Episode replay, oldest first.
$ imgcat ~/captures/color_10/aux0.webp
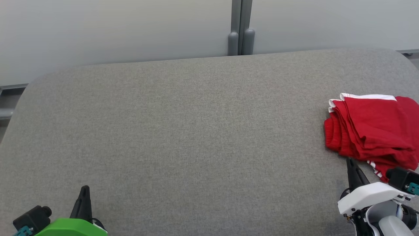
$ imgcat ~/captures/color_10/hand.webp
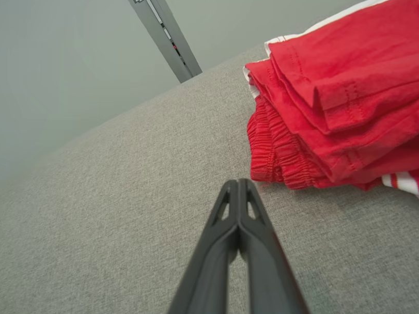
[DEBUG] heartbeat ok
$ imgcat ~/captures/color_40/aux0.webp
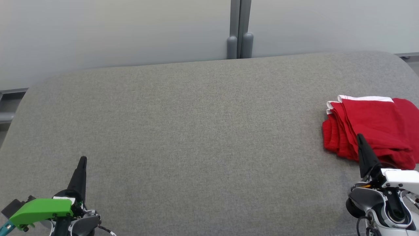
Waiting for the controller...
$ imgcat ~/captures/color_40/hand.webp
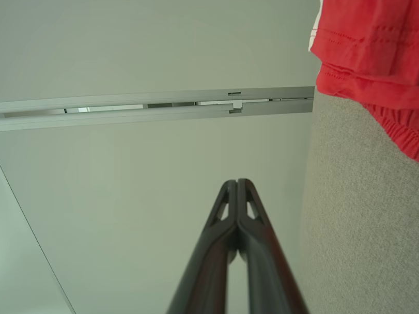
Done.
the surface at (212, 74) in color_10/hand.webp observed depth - 37.5 centimeters
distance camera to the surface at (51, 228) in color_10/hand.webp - 26.9 centimeters
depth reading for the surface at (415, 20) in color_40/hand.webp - 9.8 centimeters
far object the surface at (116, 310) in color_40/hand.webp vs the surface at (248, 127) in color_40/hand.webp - The surface at (116, 310) in color_40/hand.webp
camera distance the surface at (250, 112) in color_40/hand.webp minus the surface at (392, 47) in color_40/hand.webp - 55.3 centimeters
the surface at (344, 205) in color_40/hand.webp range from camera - 28.8 centimeters
